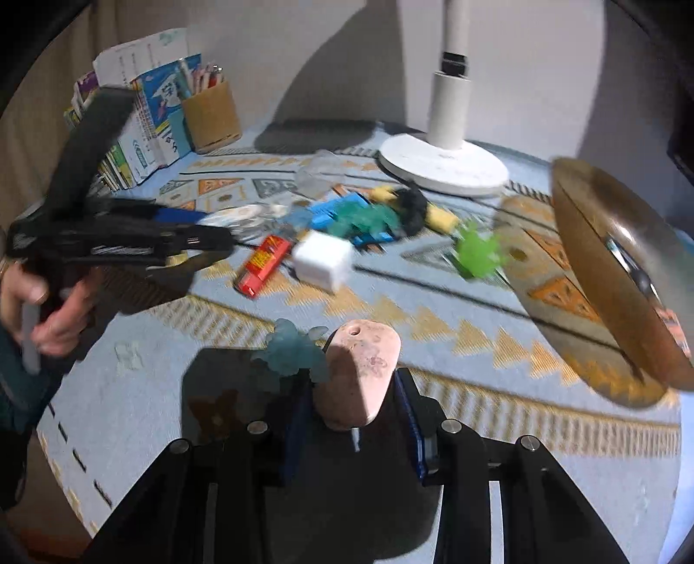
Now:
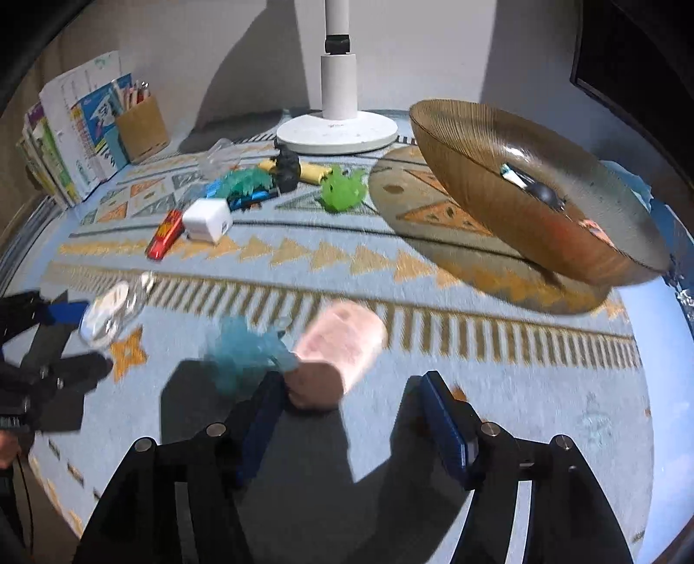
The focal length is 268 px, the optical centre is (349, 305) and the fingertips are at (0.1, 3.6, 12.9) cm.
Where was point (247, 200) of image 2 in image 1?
[368, 240]
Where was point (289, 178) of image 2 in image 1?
[417, 223]
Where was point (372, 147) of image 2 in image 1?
[488, 192]
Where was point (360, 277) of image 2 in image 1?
[503, 369]
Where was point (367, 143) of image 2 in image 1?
[485, 188]
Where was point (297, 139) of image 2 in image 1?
[407, 167]
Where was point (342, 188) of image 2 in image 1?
[478, 251]
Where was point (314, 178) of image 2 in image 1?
[440, 226]
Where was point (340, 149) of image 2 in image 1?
[457, 190]
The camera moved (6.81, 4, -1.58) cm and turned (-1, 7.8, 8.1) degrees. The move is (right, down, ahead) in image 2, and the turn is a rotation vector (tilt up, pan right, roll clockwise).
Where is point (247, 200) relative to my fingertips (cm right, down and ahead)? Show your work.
In image 1: (368, 240)
Lens distortion: too large to triangulate
Depth by eye ≈ 20.4 cm
Right of the camera ≈ -8.8 cm
Down from the camera ≈ -9.0 cm
From the fingertips = (right, down, depth) - fingertips = (-8.8, -9.0, 20.4) - (0.1, 3.6, 12.9) = (-8.9, -12.6, 7.5) cm
Between the fingers? no
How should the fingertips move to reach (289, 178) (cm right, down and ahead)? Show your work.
In image 1: (417, 223)
Lens distortion: too large to triangulate
Depth by eye ≈ 20.8 cm
Right of the camera ≈ -5.2 cm
Down from the camera ≈ -10.9 cm
From the fingertips = (right, down, depth) - fingertips = (-5.2, -10.9, 20.8) - (0.1, 3.6, 12.9) = (-5.3, -14.5, 7.9) cm
Between the fingers? no
